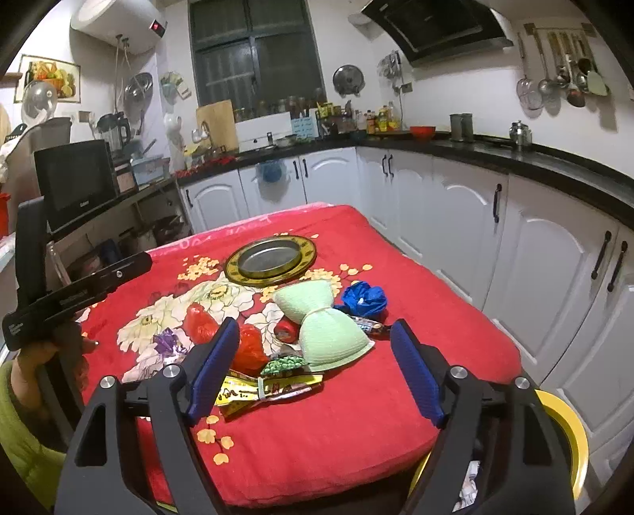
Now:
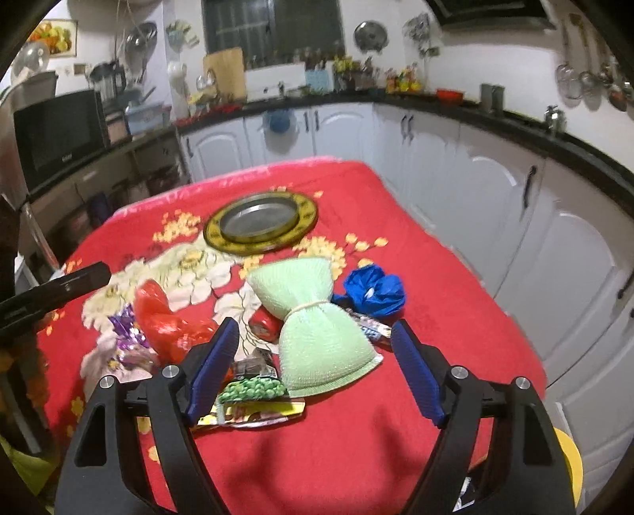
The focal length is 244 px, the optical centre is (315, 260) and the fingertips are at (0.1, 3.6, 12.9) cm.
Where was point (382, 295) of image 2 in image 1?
[370, 300]
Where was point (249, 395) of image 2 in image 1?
[284, 367]
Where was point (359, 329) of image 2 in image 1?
[355, 324]
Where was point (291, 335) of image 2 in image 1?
[308, 330]
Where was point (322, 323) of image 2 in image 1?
[329, 321]
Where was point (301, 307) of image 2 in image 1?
[313, 311]
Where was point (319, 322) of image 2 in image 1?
[327, 320]
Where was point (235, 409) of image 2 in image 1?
[271, 385]
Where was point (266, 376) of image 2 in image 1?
[293, 356]
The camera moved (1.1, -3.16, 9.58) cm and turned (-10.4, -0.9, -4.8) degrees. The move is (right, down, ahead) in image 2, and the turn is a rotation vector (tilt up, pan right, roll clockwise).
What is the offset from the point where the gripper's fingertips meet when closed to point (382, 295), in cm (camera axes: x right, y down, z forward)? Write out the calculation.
Match in image 1: (370, 300)
Lens distortion: small
Corrected for the turn = (370, 300) rotated by (10.4, 0.9, 4.8) degrees = (372, 260)
Shift in y = 260 − 295 = -35 px
Pixels from centre = 260 − 260 = 0 px
Depth = (focal length × move down − pixels from centre × move ahead) ÷ shift = (244 × (-3.16) − 0 × 9.58) ÷ (-35) = (-771.04 − 0) ÷ (-35) = -771.04 ÷ (-35) = 22.0 cm
Right of the camera ≈ 6.3 cm
Down from the camera ≈ 3.3 cm
Offset = (right, down, depth) − fingertips = (6.3, 3.3, 22.0) − (0.1, 3.6, 12.9) = (6.2, -0.3, 9.1) cm
Between the fingers? no
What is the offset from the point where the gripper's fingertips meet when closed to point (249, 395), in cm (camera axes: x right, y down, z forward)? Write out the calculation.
Match in image 1: (284, 367)
Lens distortion: too large to triangulate
Estimated depth ≈ 14.7 cm
Right of the camera ≈ -4.6 cm
Down from the camera ≈ 9.4 cm
Offset = (right, down, depth) − fingertips = (-4.6, 9.4, 14.7) − (0.1, 3.6, 12.9) = (-4.7, 5.8, 1.8) cm
Between the fingers? no
